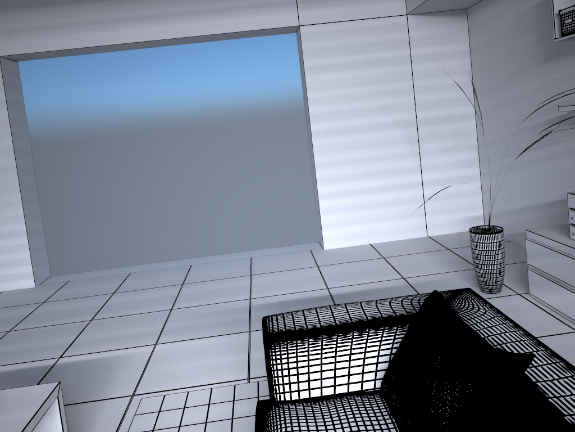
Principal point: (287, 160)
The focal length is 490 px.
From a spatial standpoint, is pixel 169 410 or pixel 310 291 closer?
pixel 169 410

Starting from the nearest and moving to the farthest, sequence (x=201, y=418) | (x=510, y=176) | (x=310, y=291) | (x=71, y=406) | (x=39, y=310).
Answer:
(x=201, y=418) → (x=71, y=406) → (x=310, y=291) → (x=39, y=310) → (x=510, y=176)

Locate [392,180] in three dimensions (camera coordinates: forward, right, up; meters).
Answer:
(4.97, 1.05, -0.20)

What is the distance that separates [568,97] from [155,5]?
3596 mm

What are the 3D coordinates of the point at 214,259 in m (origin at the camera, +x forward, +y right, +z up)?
(5.12, -0.75, -1.01)

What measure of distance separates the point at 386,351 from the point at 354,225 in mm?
3155

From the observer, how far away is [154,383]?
2674mm

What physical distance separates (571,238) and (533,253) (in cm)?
29

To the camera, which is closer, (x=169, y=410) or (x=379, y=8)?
(x=169, y=410)

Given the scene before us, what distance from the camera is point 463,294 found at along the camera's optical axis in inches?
78.5

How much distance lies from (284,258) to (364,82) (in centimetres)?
190

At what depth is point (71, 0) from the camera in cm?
464

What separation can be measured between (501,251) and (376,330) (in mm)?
1829

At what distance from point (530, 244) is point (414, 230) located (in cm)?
191

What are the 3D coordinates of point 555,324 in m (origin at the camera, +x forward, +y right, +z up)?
(2.82, 1.53, -0.93)

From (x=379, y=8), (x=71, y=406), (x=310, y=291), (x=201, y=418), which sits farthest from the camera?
(x=379, y=8)

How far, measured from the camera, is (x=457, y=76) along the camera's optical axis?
494cm

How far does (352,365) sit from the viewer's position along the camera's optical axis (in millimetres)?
1830

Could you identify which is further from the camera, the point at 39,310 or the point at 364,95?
the point at 364,95

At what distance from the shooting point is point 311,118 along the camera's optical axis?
4868 mm

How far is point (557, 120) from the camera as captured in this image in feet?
12.0

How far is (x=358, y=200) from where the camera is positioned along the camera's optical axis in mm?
4960

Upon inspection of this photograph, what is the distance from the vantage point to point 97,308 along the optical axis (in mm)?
3986
